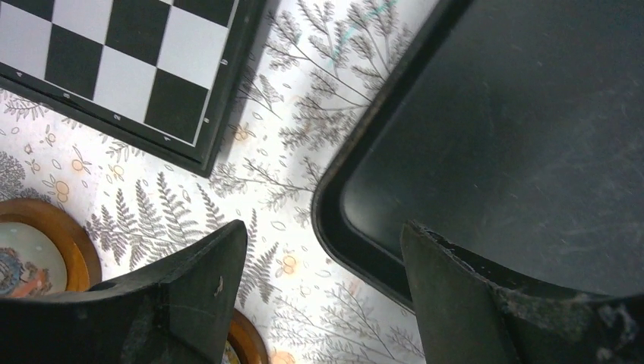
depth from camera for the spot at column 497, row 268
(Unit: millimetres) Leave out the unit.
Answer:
88
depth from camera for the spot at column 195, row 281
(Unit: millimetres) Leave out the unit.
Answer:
91
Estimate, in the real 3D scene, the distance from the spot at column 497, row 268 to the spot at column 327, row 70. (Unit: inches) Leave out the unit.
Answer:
5.9
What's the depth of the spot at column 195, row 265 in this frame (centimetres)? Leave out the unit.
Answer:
9.1
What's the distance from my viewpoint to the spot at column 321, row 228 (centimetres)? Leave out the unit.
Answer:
19.8
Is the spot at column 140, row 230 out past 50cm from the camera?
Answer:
No
